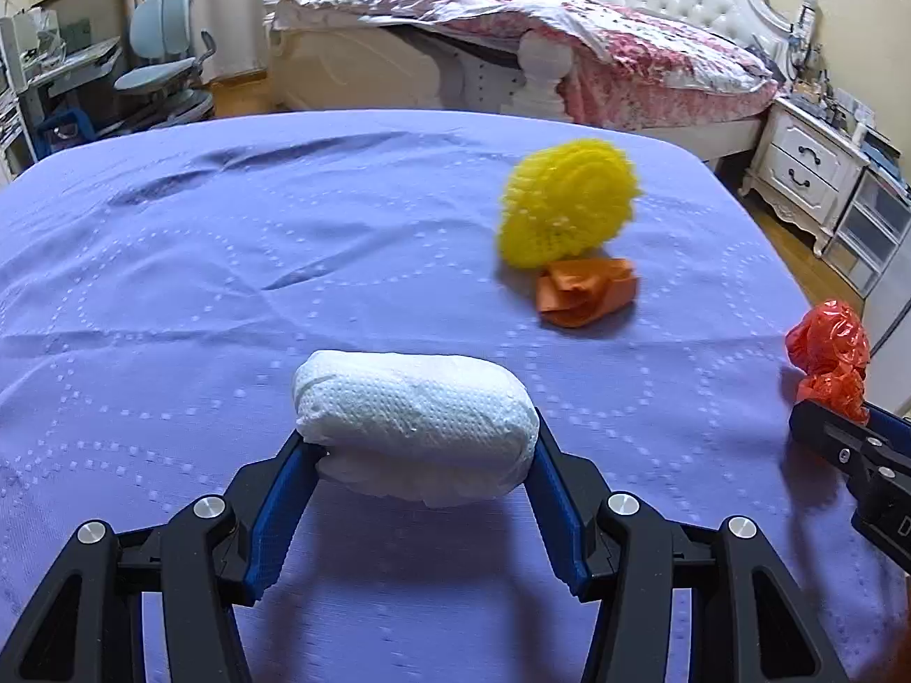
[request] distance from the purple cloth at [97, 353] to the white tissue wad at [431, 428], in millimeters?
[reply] 171
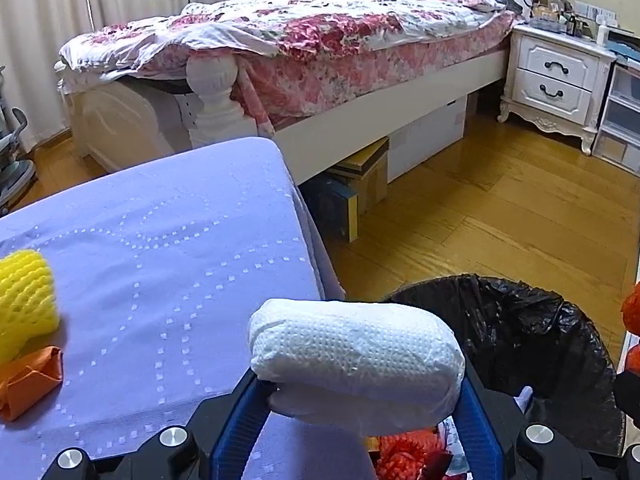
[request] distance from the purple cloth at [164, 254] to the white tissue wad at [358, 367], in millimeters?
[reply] 177
